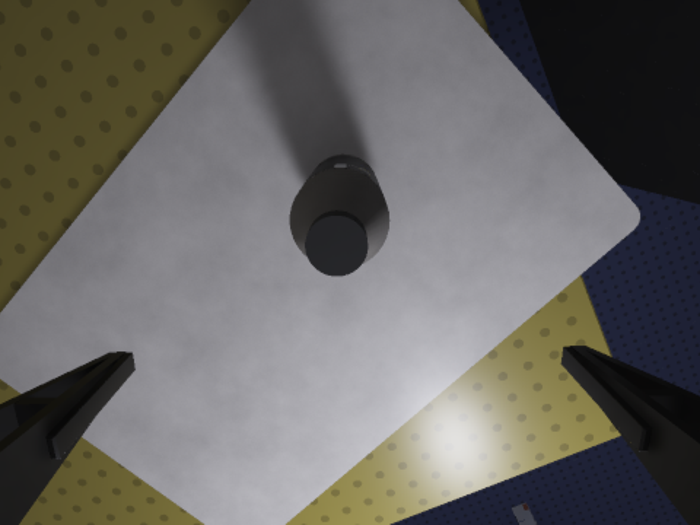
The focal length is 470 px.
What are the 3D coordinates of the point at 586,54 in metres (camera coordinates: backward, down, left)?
(-0.951, -0.420, -0.479)

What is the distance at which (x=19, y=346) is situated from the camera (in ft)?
1.449

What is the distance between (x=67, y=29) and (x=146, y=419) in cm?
35.2

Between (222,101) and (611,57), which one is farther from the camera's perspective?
(611,57)

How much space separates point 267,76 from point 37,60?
18.3cm

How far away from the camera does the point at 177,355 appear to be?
443 millimetres

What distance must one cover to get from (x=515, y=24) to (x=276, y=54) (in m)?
0.997

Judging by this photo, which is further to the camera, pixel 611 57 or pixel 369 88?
pixel 611 57

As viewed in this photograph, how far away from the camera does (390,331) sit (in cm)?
43.5

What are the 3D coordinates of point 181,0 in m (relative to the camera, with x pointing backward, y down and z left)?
(-0.357, -0.200, 0.128)

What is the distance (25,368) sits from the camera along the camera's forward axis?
44.8 cm

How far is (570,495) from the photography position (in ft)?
5.126

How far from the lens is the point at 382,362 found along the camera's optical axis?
0.444 m

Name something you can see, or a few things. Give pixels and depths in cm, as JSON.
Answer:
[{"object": "bottle", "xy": [339, 229], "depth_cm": 22.0}]

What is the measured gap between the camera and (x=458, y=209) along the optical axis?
40.1 centimetres

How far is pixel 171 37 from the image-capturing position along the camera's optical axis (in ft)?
1.196

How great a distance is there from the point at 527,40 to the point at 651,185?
1.560ft
